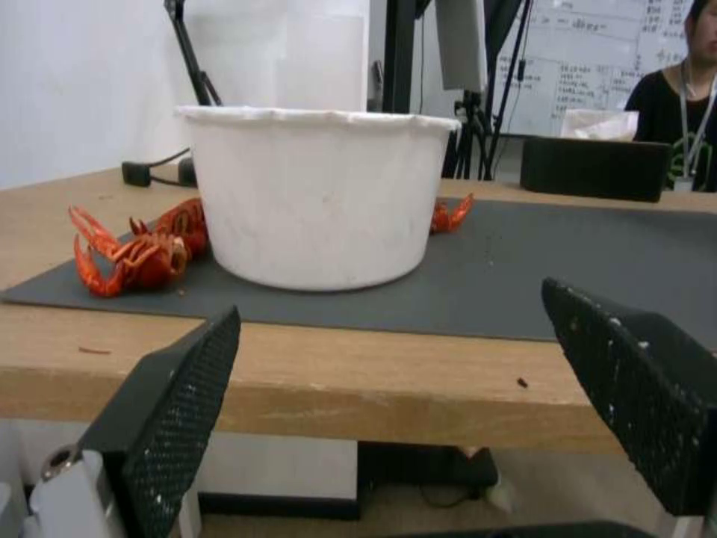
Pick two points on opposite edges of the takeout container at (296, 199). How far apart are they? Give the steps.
Real size: about 17.2 cm
Endpoints: (201, 195), (433, 205)
Size in pixels = sqrt((433 - 201)^2 + (205 - 195)^2) = 232 px
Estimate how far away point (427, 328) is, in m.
0.219
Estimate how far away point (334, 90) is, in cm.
71.9
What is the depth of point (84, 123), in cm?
78.5
